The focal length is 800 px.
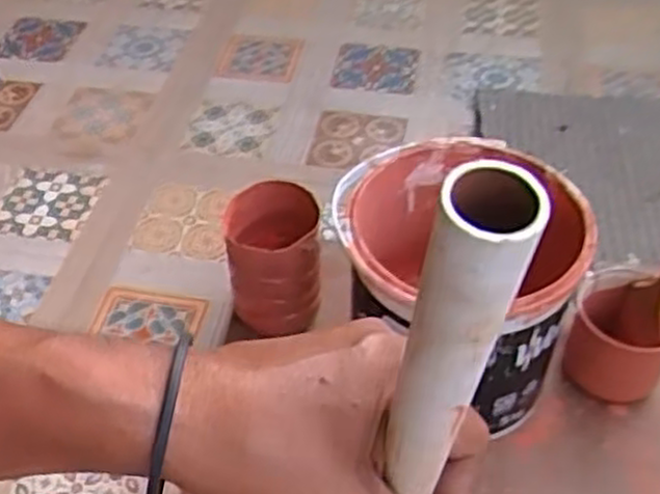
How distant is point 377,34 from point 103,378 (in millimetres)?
999

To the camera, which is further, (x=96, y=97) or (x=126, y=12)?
(x=126, y=12)

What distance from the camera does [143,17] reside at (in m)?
1.212

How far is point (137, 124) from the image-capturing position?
3.332 ft

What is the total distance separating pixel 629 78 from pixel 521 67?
0.455 ft

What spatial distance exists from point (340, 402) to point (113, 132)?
0.805 m

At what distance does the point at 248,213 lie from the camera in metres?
0.712

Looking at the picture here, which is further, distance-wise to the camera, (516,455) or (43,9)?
(43,9)

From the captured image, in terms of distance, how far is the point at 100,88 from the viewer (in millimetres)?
1062

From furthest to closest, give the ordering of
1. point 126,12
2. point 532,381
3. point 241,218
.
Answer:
point 126,12, point 241,218, point 532,381

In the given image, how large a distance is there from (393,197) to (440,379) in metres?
0.467

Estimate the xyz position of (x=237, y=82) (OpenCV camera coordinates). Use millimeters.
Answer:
(-125, -222, 1068)

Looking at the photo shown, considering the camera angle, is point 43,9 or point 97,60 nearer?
point 97,60

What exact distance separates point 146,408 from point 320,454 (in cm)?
5.8

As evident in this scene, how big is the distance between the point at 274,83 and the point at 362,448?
33.43 inches

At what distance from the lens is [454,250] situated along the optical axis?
0.546 ft

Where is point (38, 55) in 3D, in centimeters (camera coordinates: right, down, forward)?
(-41.8, -27.6, 112.4)

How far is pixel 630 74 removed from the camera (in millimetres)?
1066

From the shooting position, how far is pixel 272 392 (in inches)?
10.50

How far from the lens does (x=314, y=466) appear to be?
256 mm

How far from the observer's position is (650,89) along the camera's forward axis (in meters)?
1.052

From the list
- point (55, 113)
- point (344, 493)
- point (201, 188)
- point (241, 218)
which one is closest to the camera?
point (344, 493)

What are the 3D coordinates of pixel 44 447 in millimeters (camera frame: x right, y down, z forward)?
(-96, 67, 262)
